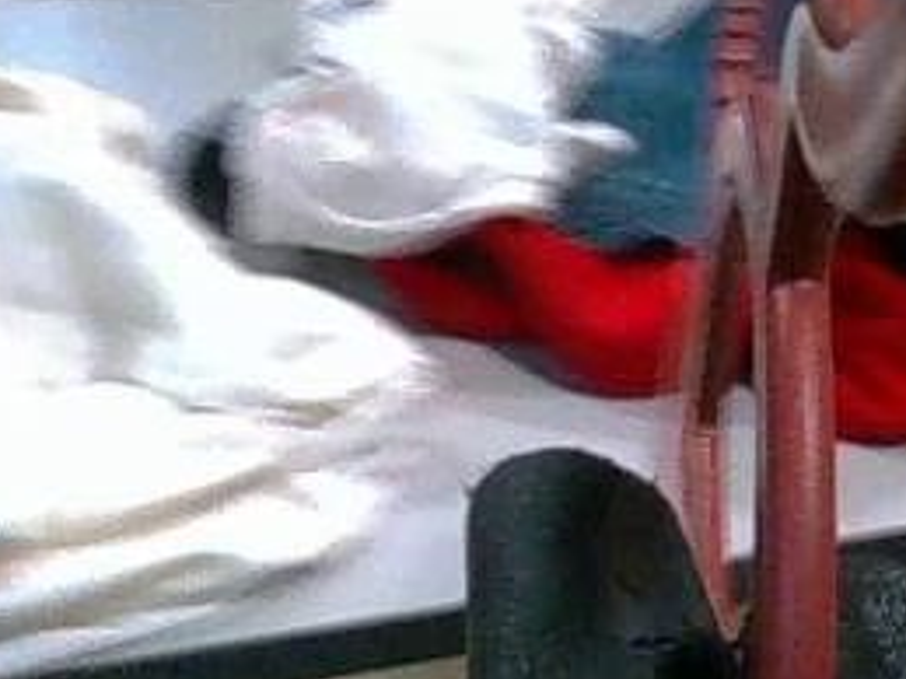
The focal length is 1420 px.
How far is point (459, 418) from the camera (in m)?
0.411
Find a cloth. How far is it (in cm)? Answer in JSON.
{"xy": [421, 127], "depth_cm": 43.1}
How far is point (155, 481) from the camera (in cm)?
34.2
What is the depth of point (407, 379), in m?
0.377
